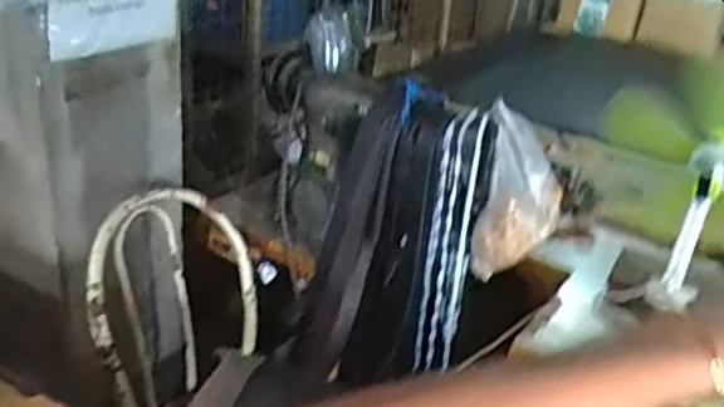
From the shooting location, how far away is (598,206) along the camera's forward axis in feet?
5.691

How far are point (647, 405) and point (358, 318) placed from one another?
1203mm

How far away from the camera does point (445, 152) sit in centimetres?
134.5

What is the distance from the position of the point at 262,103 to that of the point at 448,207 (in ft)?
2.879

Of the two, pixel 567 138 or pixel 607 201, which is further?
pixel 567 138

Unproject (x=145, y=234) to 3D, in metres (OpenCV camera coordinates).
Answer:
(-0.448, 0.064, 1.580)

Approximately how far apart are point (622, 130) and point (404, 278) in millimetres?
570

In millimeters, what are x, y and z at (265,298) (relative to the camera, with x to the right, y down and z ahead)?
(-211, 208, 1678)

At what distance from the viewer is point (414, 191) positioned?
1473mm

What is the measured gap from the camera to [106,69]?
139.1cm

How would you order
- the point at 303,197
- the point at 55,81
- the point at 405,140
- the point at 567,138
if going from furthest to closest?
the point at 567,138 → the point at 303,197 → the point at 405,140 → the point at 55,81

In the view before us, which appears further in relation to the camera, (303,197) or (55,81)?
(303,197)

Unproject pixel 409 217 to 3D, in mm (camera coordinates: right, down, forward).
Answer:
(92, 28, 1493)

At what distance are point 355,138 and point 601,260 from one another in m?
0.588

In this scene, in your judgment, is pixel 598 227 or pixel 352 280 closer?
pixel 352 280

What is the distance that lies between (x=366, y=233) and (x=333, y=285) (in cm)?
14.3

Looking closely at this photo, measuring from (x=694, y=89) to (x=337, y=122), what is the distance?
0.748m

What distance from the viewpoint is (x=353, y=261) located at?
149.8cm

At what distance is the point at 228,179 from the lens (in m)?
2.432

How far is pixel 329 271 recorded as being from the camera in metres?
1.494

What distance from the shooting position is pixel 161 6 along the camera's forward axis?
5.239 ft

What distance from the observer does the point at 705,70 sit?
1.613 metres

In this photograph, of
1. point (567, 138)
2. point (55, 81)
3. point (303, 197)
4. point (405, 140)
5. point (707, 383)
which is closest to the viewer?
point (707, 383)
